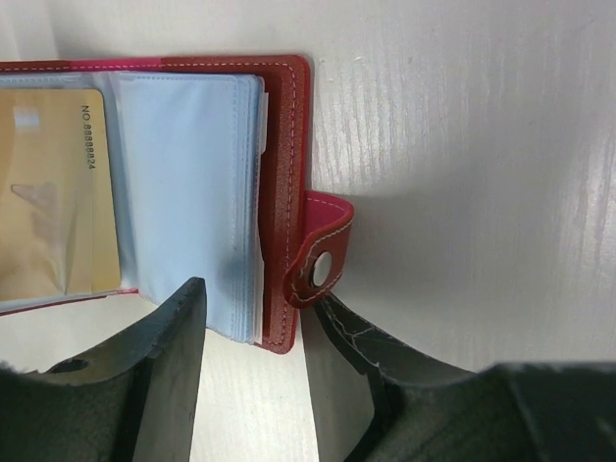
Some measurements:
Viewed in portrait after a clockwise quarter-turn, does the gold card at pixel (25, 132) lie toward the bottom or top?
Answer:
Top
Someone sees this photo reflected in a mirror. Which half, right or left, should they look at to find the gold card at pixel (25, 132)?
Answer:
Right
